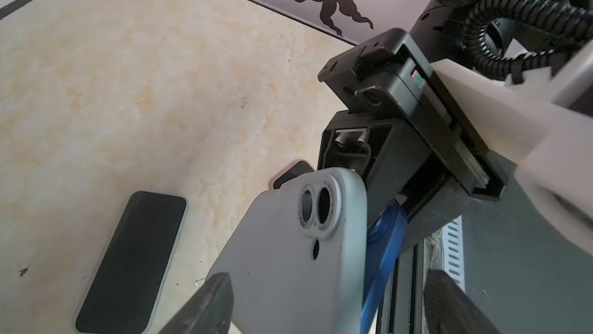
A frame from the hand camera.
Determine the left-right offset of the phone case at <292, 259> from the fingertips.
left by 1.5 centimeters
how far till the fingertips are even with the bare phone at <117, 310>
[A] 13.4 centimeters
[B] 54.2 centimeters
[C] 27.0 centimeters
[D] 6.7 centimeters
A
Looking at the gripper, is the bare phone at <117, 310> off to its left or its right?
[A] right
[B] left
B
